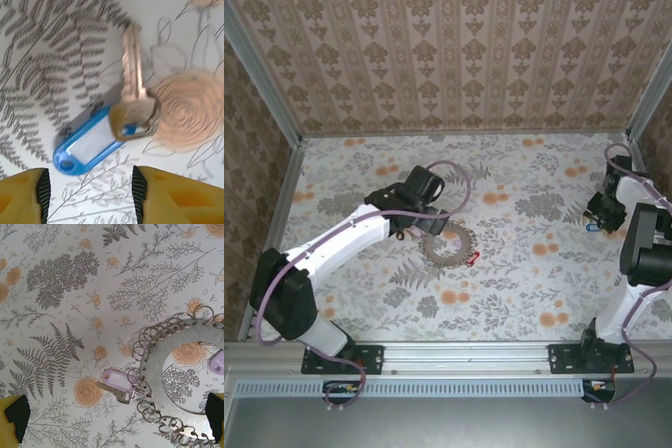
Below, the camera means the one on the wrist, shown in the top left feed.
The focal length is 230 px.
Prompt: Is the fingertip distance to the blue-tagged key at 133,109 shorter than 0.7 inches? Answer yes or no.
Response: no

